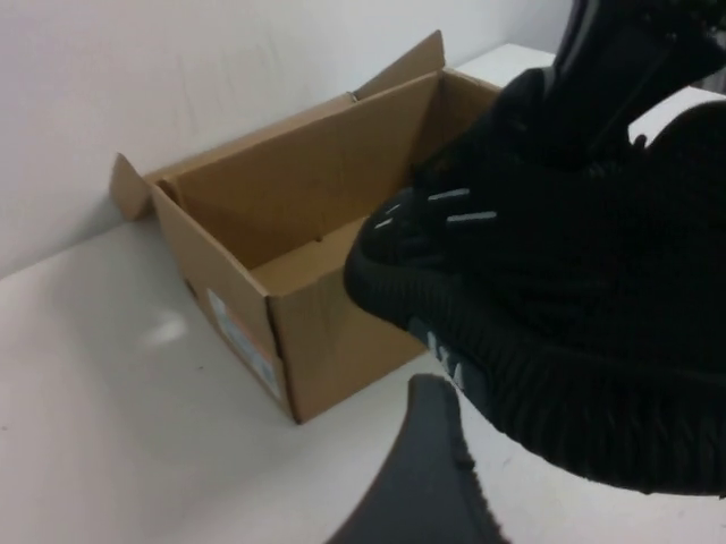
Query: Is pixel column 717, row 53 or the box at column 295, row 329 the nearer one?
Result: Pixel column 717, row 53
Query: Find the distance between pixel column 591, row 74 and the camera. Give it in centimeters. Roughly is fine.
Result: About 25 cm
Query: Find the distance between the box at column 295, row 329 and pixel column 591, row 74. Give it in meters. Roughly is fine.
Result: About 0.26 m
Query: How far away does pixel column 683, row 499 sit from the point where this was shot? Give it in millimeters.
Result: About 431 mm
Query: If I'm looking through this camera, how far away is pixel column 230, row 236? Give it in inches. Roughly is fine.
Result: About 25 in
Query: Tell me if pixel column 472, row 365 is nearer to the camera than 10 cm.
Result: No
